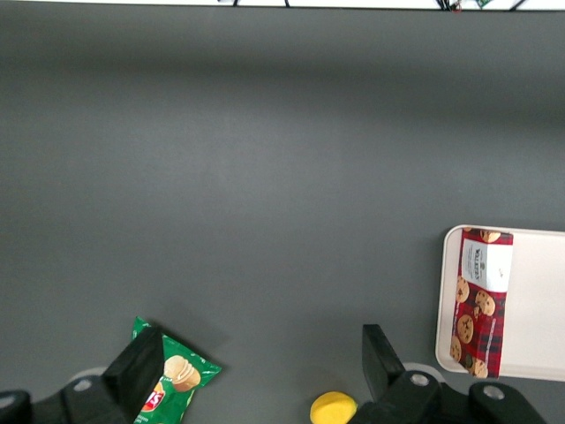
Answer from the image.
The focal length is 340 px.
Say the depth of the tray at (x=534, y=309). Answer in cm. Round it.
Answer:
Roughly 62 centimetres.
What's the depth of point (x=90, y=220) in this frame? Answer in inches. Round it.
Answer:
Roughly 24 inches.
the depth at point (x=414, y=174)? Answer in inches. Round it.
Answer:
Roughly 24 inches.
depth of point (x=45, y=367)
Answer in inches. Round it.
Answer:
Roughly 25 inches.
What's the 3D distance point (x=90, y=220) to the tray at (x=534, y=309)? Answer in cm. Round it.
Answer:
Roughly 82 centimetres.
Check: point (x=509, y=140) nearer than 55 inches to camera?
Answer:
Yes.
